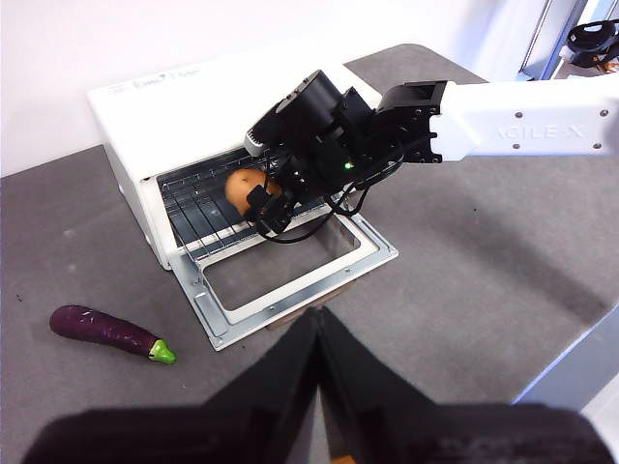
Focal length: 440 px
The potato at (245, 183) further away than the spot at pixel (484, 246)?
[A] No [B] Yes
A
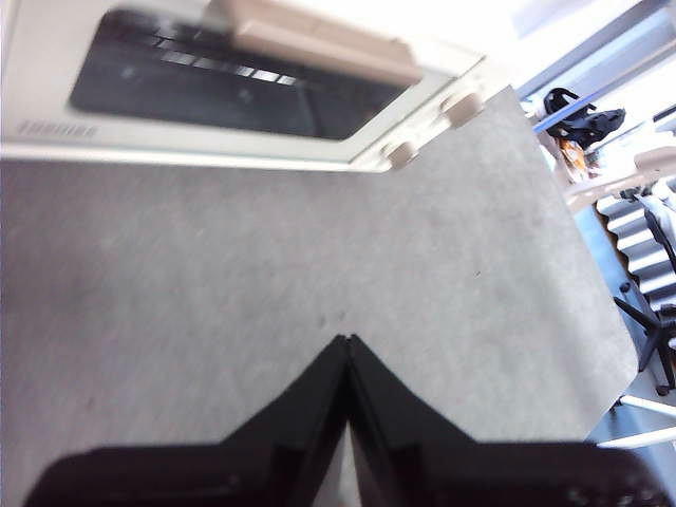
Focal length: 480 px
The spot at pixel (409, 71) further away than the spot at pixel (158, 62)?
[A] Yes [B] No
A
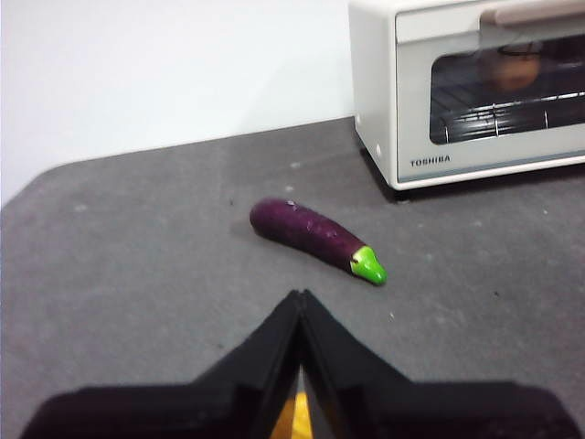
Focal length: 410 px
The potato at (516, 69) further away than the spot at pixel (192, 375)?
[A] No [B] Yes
B
